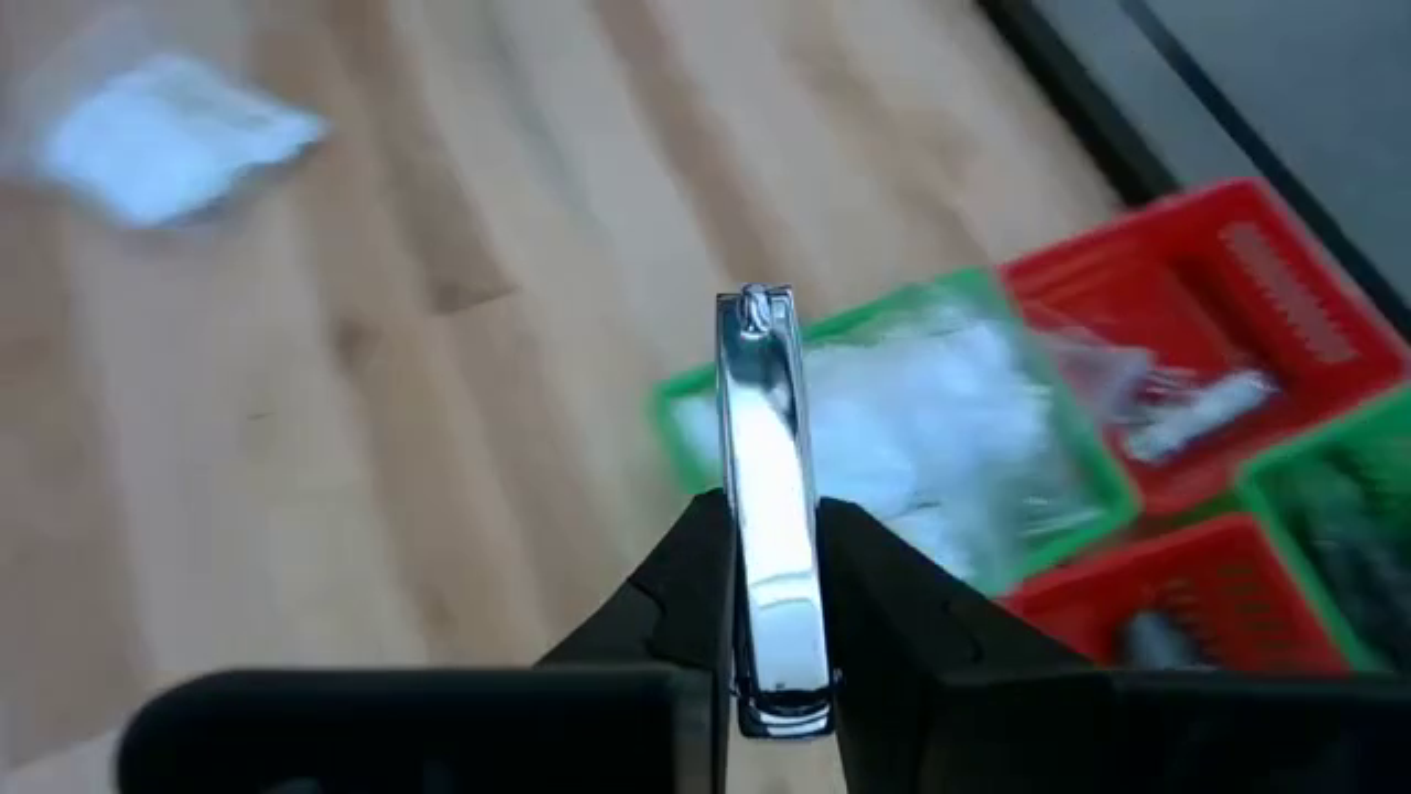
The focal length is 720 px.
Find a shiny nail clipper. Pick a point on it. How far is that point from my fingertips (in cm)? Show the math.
Where the fingertips would meet: pixel (777, 522), depth ≈ 10.9 cm
Shiny nail clipper: pixel (781, 642), depth ≈ 8.7 cm
Ahead = object depth - fingertip depth = 8.7 - 10.9 = -2.2 cm
Right of the fingertips ≈ -0.2 cm
Down from the fingertips ≈ 1.1 cm
Distance = √(ahead² + right² + down²) = √((-2.2)² + (-0.2)² + 1.1²) = 2.5 cm
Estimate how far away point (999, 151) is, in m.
0.40
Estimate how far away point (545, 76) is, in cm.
37.7
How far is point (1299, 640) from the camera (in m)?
0.26
